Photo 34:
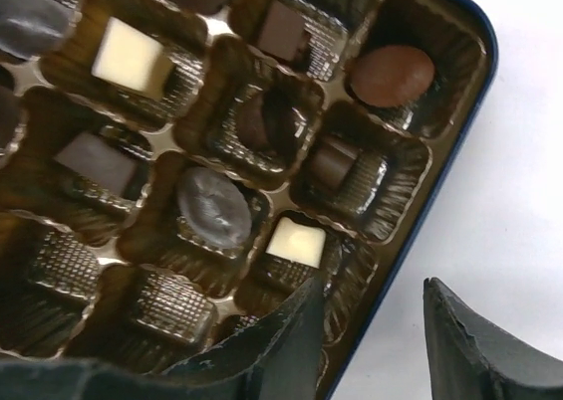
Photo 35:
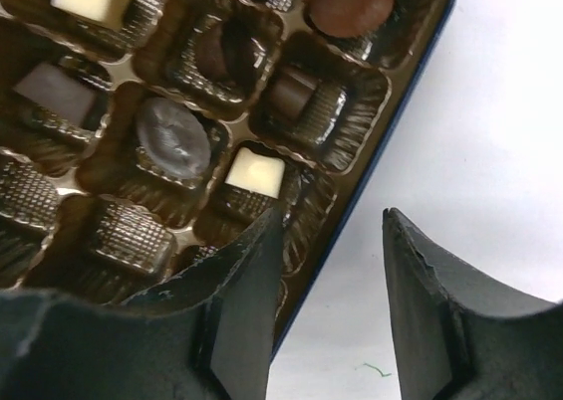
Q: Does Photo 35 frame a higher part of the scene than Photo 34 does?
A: No
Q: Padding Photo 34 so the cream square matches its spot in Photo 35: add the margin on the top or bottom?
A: Bottom
